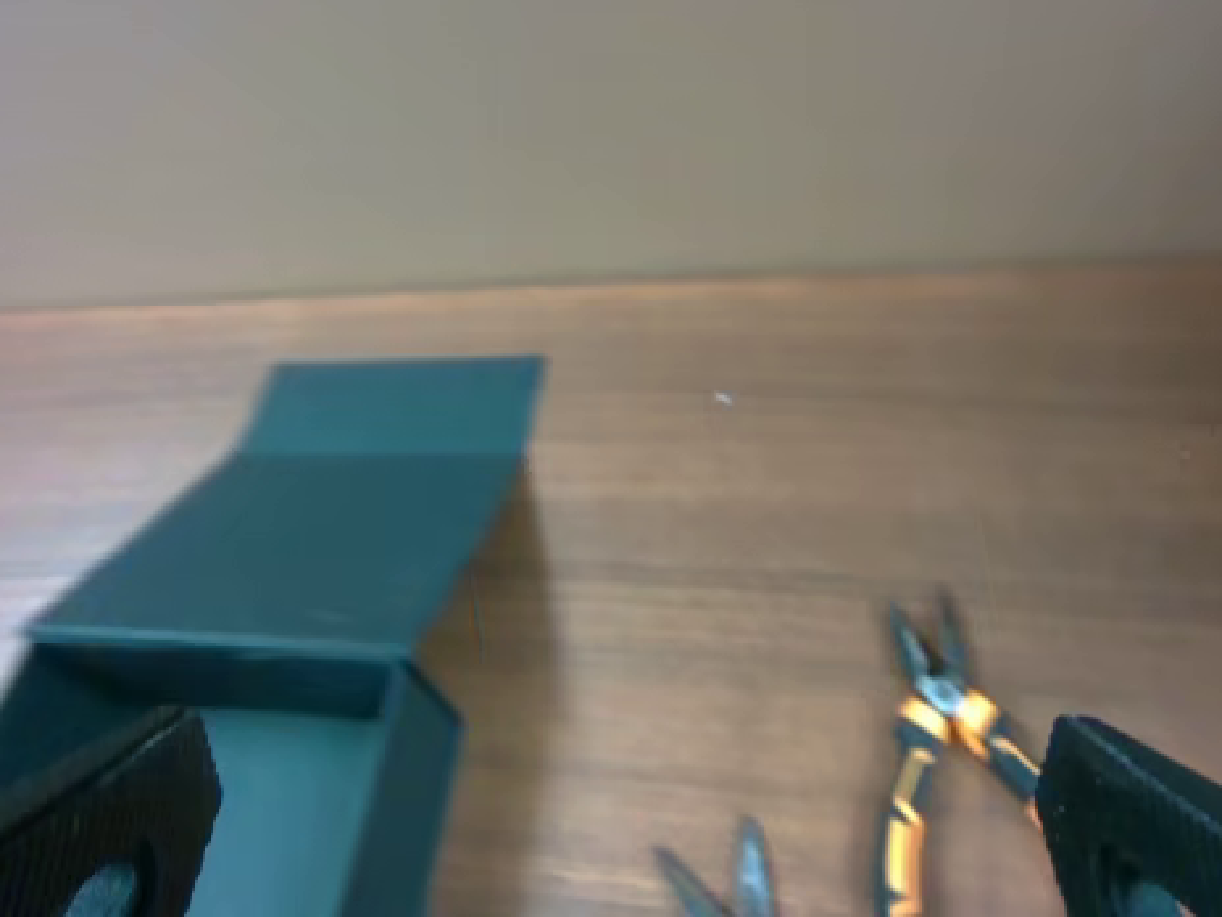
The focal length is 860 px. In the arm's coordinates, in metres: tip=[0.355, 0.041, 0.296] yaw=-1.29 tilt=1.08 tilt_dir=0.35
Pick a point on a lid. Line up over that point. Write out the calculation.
Lid: at (306, 552)
Spot straight below the gripper: below the picture
Offset right in the picture ≈ -0.207 m
Offset up in the picture ≈ 0.191 m
Picture right, in the arm's axes = (cos(yaw), sin(yaw)) = (cos(-1.29), sin(-1.29)) = (0.277, -0.961)
Picture up, in the arm's axes = (-sin(yaw), cos(yaw)) = (0.961, 0.277)
Move = offset right · picture right + offset up · picture up = -0.207 · (0.277, -0.961) + 0.191 · (0.961, 0.277) = (0.126, 0.252) m
Target = tip + move = (0.355, 0.041) + (0.126, 0.252) = (0.481, 0.293) m
Distance to move = √(0.126² + 0.252²) = 0.282 m
Already lined up (within 0.02 m)? 0.282 ≥ 0.02, so no
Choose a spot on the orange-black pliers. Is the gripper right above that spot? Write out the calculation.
Orange-black pliers: at (949, 710)
Spot straight below the gripper: below the picture
Offset right in the picture ≈ 0.101 m
Offset up in the picture ≈ 0.105 m
Picture right, in the arm's axes = (cos(yaw), sin(yaw)) = (cos(-1.29), sin(-1.29)) = (0.277, -0.961)
Picture up, in the arm's axes = (-sin(yaw), cos(yaw)) = (0.961, 0.277)
Move = offset right · picture right + offset up · picture up = 0.101 · (0.277, -0.961) + 0.105 · (0.961, 0.277) = (0.129, -0.068) m
Target = tip + move = (0.355, 0.041) + (0.129, -0.068) = (0.484, -0.027) m
Distance to move = √(0.129² + (-0.068)²) = 0.146 m
Lined up (within 0.02 m)? 0.146 ≥ 0.02, so no
